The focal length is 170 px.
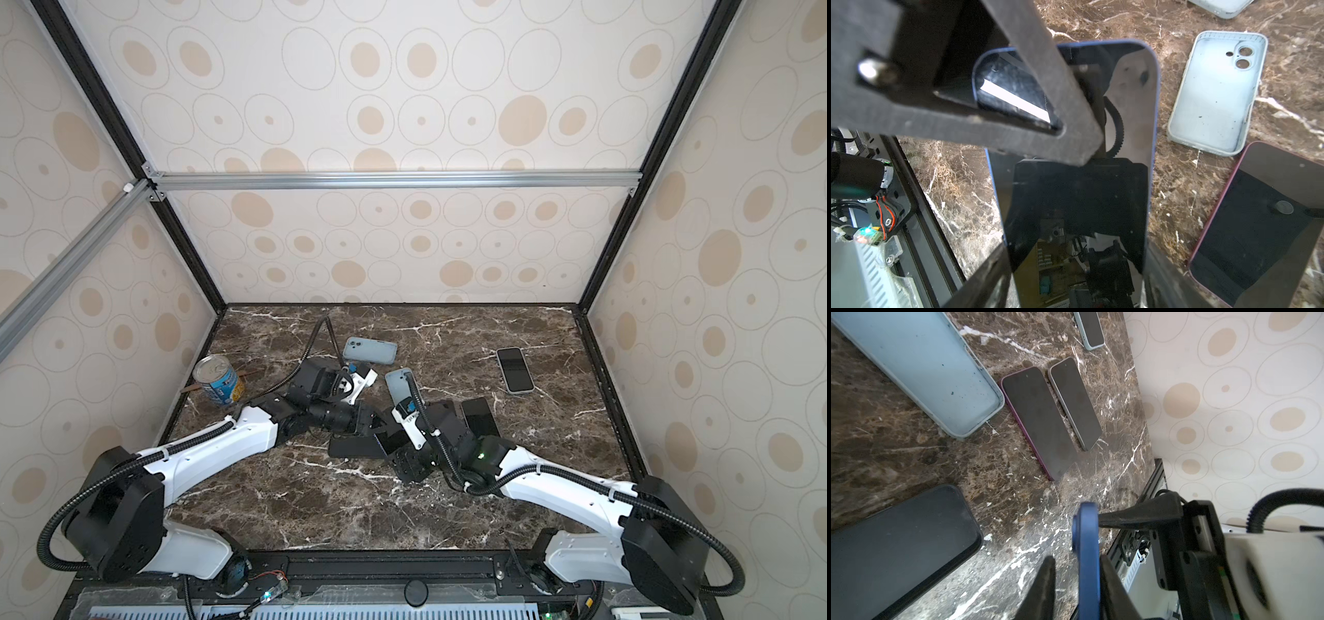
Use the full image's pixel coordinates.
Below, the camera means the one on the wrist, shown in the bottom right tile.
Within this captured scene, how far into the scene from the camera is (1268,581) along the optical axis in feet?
0.236

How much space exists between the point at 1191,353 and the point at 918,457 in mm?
659

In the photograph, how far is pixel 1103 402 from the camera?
387 millimetres

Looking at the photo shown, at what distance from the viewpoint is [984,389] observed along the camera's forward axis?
19.6cm

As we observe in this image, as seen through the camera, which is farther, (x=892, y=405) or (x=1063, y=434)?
(x=1063, y=434)

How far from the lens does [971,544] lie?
180 millimetres

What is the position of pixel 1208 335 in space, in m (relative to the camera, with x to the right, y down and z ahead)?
(0.360, -0.328, 0.464)

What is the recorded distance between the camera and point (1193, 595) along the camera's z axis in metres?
0.122

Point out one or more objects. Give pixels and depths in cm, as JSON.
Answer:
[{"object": "blue strip", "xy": [1086, 538], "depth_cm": 6.8}, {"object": "black phone", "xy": [897, 546], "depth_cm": 14.1}, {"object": "silver-edged phone", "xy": [1075, 402], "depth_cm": 30.0}]

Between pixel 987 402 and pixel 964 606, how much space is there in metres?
0.201

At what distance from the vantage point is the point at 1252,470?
531mm

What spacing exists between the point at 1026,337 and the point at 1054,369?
0.175 feet

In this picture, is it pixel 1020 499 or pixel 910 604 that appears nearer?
pixel 910 604

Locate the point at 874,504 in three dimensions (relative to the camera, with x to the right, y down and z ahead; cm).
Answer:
(-15.6, 2.8, 13.4)

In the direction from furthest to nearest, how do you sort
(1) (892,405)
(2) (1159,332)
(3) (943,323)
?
(2) (1159,332), (3) (943,323), (1) (892,405)

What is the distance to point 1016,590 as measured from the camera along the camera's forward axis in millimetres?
214

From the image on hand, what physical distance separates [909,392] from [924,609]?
17.6cm

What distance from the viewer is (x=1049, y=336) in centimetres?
27.9
